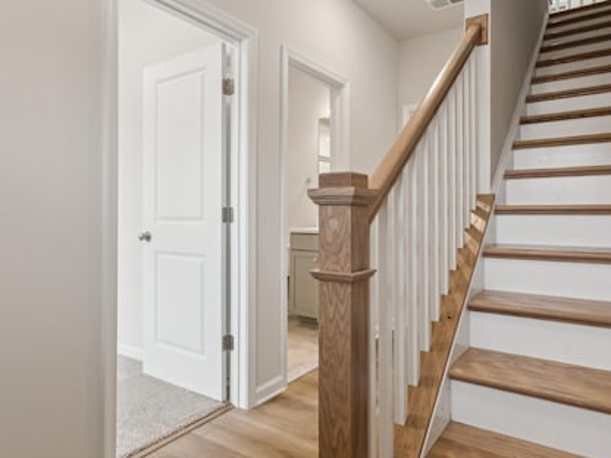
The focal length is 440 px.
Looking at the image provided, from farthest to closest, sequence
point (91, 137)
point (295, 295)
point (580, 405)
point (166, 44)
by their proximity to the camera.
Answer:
point (295, 295) > point (166, 44) > point (91, 137) > point (580, 405)

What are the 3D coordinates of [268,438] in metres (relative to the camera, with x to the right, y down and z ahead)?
(-0.18, 1.00, 2.18)

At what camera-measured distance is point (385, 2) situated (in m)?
3.42

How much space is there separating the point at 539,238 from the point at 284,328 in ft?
4.98

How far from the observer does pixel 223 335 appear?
8.25ft

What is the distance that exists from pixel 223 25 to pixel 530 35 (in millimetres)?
2266

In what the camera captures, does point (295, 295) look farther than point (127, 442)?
Yes

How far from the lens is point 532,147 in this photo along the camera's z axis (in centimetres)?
234

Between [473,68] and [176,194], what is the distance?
1.83 m

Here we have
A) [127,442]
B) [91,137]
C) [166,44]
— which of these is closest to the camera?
[91,137]

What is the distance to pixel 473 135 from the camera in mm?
2056

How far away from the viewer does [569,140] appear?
224 cm

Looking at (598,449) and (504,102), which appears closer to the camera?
(598,449)

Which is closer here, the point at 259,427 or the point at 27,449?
the point at 27,449

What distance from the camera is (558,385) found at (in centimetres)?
140

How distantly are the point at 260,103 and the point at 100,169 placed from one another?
3.59ft

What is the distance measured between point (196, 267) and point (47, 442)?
118 cm

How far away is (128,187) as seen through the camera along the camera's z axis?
127 inches

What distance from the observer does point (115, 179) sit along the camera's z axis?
5.72ft

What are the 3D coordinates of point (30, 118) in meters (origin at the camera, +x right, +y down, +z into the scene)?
(-0.96, -0.39, 1.48)

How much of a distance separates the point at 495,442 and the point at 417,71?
354 centimetres

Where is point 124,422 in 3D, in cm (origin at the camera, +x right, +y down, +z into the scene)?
(-94, 99, 232)

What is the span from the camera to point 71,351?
1652 millimetres
